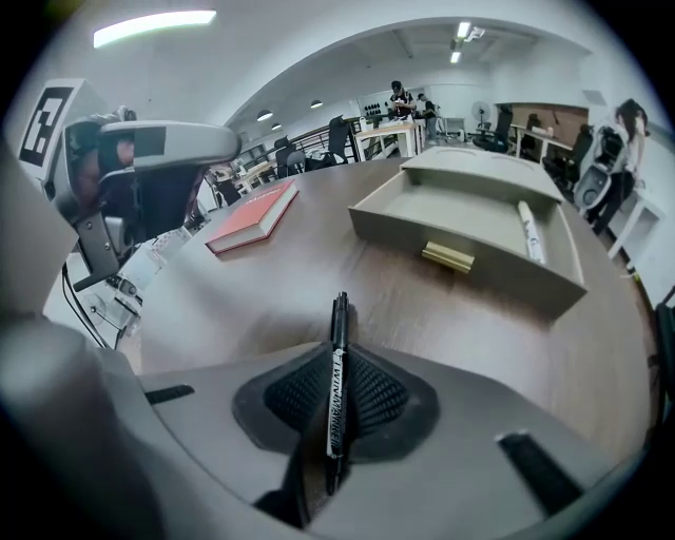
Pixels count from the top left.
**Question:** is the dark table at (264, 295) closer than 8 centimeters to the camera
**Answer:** nope

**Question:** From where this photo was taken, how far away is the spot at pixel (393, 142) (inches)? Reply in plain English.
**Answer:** The camera sees the spot at pixel (393, 142) at a depth of 148.5 inches.

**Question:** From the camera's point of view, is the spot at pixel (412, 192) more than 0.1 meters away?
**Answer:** yep

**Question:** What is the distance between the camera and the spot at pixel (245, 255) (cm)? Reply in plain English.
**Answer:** Along the camera's viewing axis, the spot at pixel (245, 255) is 26.3 centimeters out.

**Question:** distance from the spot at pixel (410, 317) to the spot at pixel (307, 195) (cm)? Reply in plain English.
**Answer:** The distance of the spot at pixel (410, 317) from the spot at pixel (307, 195) is about 37.6 centimeters.

